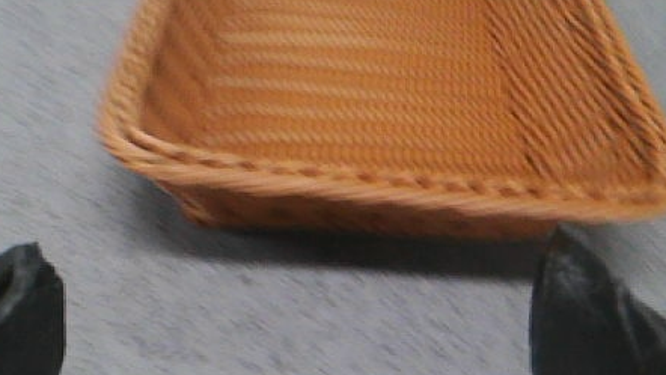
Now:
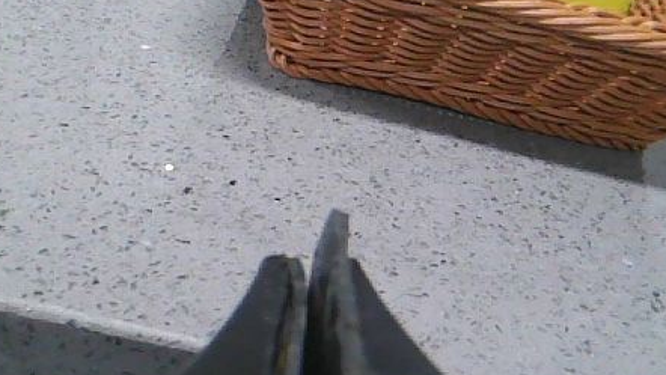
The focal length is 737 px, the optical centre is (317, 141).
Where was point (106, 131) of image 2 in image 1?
hidden
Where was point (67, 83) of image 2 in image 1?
out of view
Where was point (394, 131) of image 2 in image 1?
[299, 279]
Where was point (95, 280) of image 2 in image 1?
out of view
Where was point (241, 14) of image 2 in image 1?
hidden
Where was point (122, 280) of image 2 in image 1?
out of view
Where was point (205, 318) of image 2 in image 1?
out of view
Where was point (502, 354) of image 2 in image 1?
out of view
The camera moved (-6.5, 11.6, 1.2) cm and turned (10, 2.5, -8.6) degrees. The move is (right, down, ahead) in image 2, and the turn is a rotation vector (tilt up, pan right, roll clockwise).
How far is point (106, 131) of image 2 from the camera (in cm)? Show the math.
Same point in image 1: hidden, so can't triangulate
Depth: about 24.8 cm
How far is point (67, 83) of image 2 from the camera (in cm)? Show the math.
Same point in image 1: out of view, so can't triangulate
Depth: about 26.7 cm
